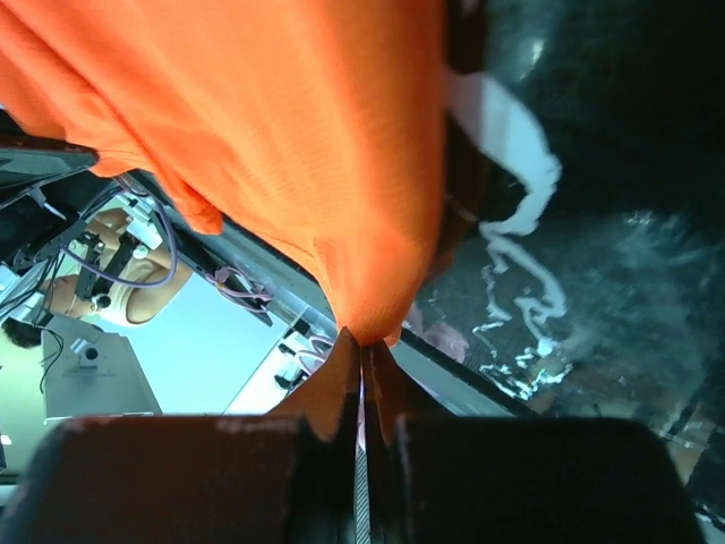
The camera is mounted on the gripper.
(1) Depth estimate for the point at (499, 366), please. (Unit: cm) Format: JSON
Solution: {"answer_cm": 17.2}
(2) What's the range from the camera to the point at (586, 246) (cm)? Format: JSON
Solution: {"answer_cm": 6.8}
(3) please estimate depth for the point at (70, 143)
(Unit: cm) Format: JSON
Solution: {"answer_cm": 21.2}
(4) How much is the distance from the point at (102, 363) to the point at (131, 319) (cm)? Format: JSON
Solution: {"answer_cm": 78.3}
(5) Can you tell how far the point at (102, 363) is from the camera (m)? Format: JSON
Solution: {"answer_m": 0.993}
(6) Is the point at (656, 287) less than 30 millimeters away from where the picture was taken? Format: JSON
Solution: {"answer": false}
